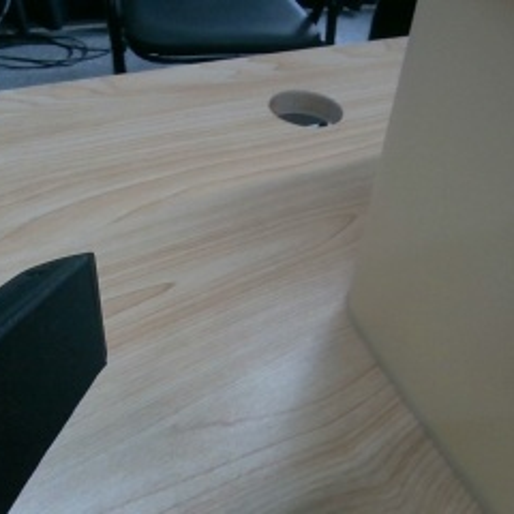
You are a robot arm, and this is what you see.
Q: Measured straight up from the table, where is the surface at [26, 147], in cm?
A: Its height is 0.0 centimeters.
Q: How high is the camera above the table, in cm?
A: It's 14.8 centimeters up.
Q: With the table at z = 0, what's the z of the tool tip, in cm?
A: I'd estimate 6.4 centimeters.
